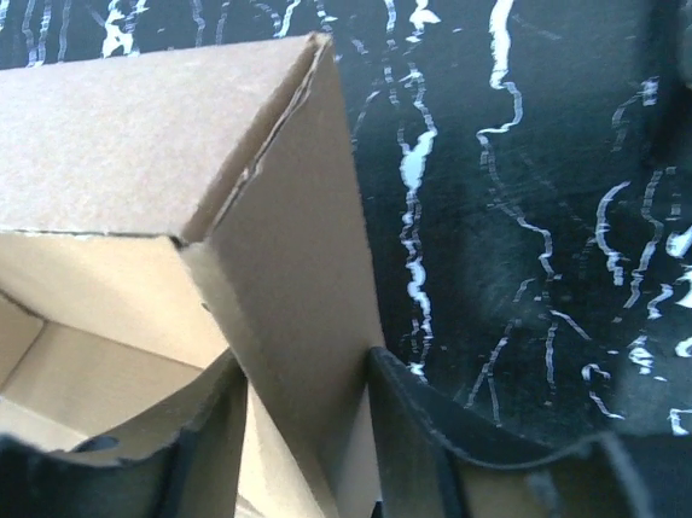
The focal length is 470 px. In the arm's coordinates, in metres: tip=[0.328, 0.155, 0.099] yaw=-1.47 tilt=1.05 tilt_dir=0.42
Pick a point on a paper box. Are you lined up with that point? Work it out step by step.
Paper box: pixel (133, 216)
Where the gripper would land if lowered straight down: (400, 350)
Gap right in the picture ≈ 0.010 m, after correcting for the viewing angle (in raw pixels, the point is left of the landing spot)
Gap up in the picture ≈ 0.026 m
Picture right, in the arm's axes = (cos(yaw), sin(yaw)) = (cos(-1.47), sin(-1.47)) = (0.101, -0.995)
Picture up, in the arm's axes = (-sin(yaw), cos(yaw)) = (0.995, 0.101)
Move = gap right * picture right + gap up * picture up = 0.010 * (0.101, -0.995) + 0.026 * (0.995, 0.101) = (0.027, -0.007) m
New position = tip + move = (0.328, 0.155) + (0.027, -0.007) = (0.355, 0.148) m
Distance to move = sqrt(0.027^2 + (-0.007)^2) = 0.028 m
Lined up (within 0.02 m)? 0.028 >= 0.02, so no
